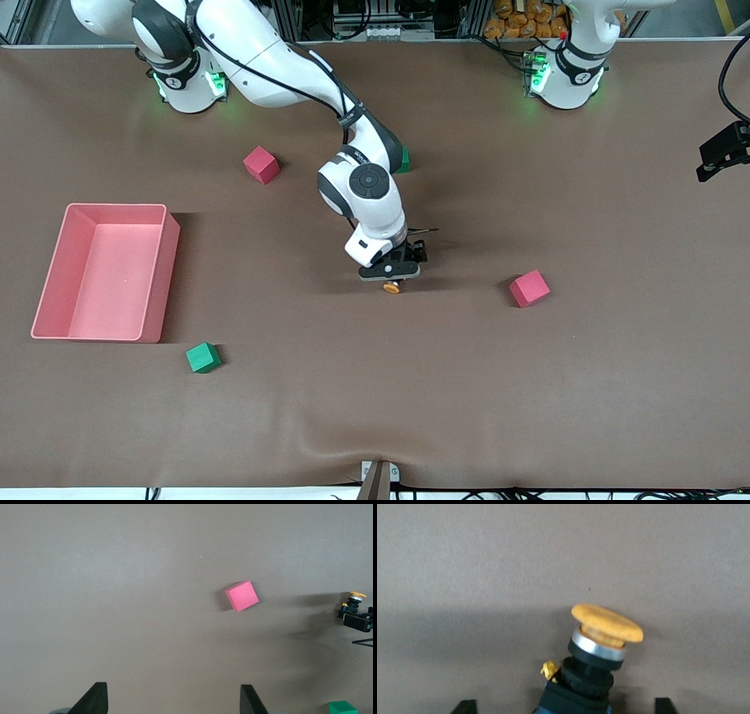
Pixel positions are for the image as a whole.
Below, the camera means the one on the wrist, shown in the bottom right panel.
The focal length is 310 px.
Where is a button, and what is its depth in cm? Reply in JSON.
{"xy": [586, 679], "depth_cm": 15.1}
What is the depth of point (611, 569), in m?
0.177
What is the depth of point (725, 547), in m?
0.168
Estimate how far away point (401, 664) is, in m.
0.197
